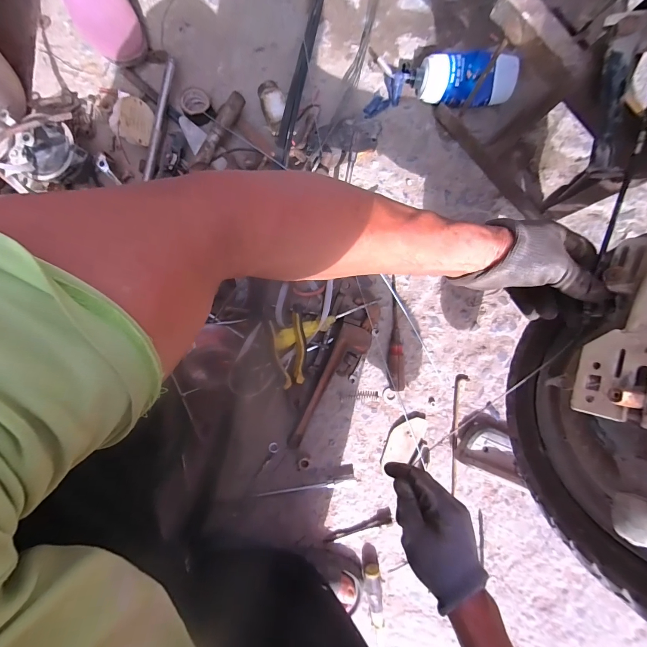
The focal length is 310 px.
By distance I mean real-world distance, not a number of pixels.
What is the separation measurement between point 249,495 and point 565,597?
1.987ft

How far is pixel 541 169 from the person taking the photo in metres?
0.589

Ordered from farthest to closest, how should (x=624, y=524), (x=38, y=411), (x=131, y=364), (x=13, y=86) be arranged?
(x=13, y=86) → (x=624, y=524) → (x=131, y=364) → (x=38, y=411)

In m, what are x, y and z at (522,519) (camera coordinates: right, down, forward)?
(0.359, 0.353, 0.563)

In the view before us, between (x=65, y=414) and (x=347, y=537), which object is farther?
(x=347, y=537)

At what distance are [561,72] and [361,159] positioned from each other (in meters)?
0.289

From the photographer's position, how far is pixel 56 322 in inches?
4.42

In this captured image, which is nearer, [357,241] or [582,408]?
[357,241]

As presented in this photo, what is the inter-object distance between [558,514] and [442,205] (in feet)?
1.582

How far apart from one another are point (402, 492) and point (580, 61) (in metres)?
0.549

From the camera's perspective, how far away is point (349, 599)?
0.512 metres

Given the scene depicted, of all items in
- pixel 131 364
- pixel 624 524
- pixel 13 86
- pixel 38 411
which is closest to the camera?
pixel 38 411

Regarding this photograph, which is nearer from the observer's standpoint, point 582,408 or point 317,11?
point 582,408

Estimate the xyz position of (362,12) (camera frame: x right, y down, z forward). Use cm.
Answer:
(7.2, -57.1, 57.4)

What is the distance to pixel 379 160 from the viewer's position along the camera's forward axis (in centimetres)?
57.0

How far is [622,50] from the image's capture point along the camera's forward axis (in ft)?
1.058

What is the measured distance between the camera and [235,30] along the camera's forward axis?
0.562 meters

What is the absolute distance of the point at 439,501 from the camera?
354mm

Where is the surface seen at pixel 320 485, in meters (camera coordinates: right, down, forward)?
(-0.006, 0.287, 0.552)

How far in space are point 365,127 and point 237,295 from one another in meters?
0.362

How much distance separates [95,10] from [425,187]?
61.3 cm

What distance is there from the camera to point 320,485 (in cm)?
55.2

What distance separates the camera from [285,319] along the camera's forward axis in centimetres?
51.9
